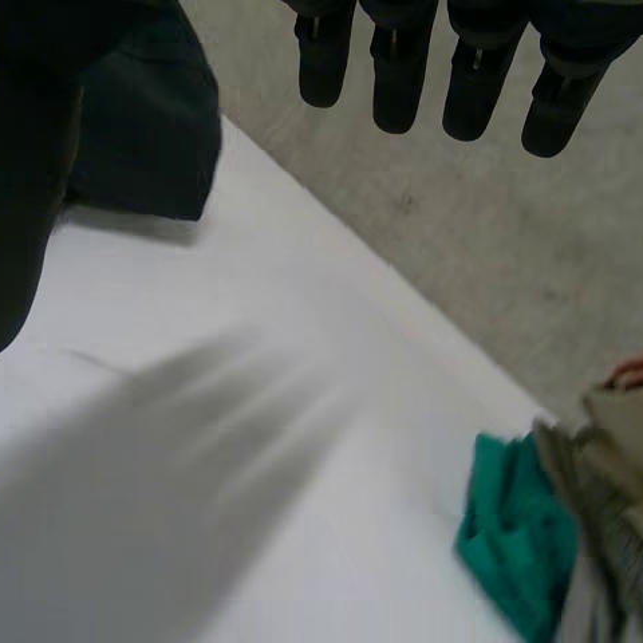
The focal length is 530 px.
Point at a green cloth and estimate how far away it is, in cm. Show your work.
Location: (516, 541)
Endpoints: (462, 525), (576, 548)
Size in pixels = √((576 - 462)² + (548 - 525)²) = 116 px
Real size ≈ 6.1 cm
Distance = focal length × real size / size in pixels = 530 × 6.1 / 116 = 27.9 cm
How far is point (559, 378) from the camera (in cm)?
64.0
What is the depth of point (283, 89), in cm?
69.8
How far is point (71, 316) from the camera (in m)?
0.24
